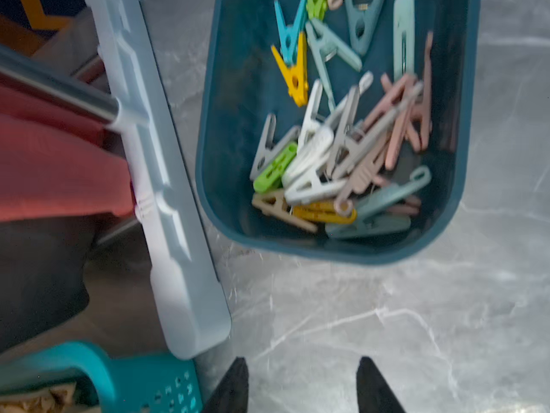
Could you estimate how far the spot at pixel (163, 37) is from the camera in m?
0.320
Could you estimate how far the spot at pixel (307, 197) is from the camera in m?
0.207
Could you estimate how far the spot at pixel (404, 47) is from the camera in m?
0.196
